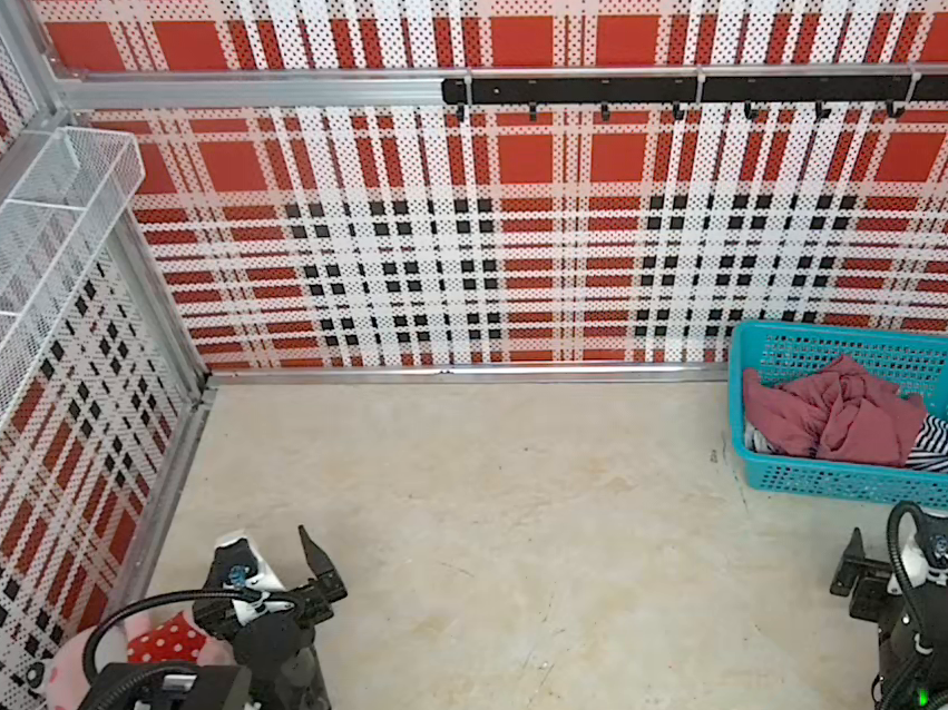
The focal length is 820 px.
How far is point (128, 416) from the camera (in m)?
1.105
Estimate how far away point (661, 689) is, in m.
0.924
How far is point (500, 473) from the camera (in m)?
1.126
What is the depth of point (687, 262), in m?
1.152
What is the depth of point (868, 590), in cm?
84.3
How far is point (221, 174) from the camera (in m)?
1.019
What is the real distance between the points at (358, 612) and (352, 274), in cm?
47.7
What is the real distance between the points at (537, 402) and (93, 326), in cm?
58.9
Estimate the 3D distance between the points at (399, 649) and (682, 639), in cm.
33.5
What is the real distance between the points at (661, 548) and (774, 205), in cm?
47.5
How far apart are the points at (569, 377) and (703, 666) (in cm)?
52.6
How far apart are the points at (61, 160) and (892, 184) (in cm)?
98.7
